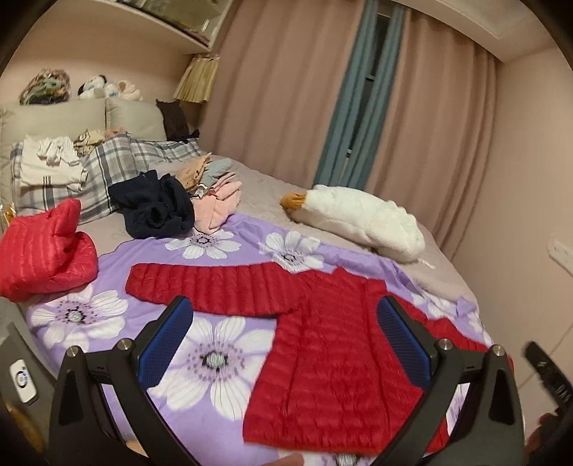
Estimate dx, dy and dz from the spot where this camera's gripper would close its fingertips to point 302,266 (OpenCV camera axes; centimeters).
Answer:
(4.8, 7.0, 60.1)

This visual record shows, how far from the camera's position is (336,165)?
1.443 metres

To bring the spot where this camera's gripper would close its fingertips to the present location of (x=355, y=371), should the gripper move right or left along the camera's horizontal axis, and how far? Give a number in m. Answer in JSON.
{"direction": "right", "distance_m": 0.133}

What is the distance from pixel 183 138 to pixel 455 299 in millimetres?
1799

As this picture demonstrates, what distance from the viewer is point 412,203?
1.390 m

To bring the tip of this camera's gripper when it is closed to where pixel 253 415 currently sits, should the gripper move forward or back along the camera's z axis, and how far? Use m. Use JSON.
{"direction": "forward", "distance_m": 0.118}

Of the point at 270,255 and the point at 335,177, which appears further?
the point at 335,177

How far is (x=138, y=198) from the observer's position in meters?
0.679

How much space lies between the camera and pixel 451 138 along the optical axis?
1.156 metres

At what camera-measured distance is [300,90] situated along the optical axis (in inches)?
52.37

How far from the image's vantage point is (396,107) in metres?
1.189

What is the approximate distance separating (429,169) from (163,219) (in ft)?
5.288

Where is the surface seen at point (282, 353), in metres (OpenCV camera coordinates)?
(-0.010, 0.230, 0.383)

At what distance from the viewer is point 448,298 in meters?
0.676

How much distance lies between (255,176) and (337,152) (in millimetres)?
579

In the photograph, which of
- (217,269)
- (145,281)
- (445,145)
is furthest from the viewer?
(445,145)

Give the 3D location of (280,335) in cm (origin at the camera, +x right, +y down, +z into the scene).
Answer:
(-1.5, 20.6, 41.8)

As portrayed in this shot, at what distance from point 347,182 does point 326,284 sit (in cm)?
100.7

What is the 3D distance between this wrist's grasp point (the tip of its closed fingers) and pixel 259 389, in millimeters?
280

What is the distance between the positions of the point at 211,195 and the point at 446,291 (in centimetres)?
99.9

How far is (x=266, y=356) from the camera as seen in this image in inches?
14.59

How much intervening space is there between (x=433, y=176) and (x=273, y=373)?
1.579 m

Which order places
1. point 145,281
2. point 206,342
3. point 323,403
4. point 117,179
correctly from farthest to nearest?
1. point 117,179
2. point 145,281
3. point 206,342
4. point 323,403

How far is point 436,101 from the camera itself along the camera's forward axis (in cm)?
109.5

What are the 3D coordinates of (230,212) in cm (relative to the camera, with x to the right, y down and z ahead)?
(-22.3, -8.6, 83.8)

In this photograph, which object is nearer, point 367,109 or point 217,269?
point 217,269

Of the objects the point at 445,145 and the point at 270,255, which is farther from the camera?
the point at 445,145
